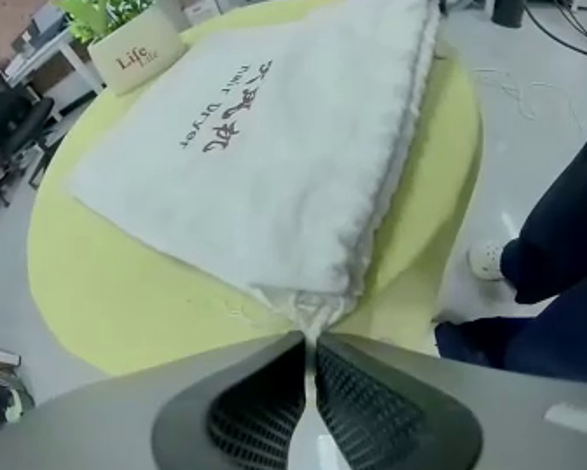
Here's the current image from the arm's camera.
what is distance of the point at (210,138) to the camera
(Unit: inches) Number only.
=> 7.2
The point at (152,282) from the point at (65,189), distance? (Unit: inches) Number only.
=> 7.9
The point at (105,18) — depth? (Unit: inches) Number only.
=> 8.9
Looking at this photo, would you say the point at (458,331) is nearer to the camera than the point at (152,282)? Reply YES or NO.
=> NO.
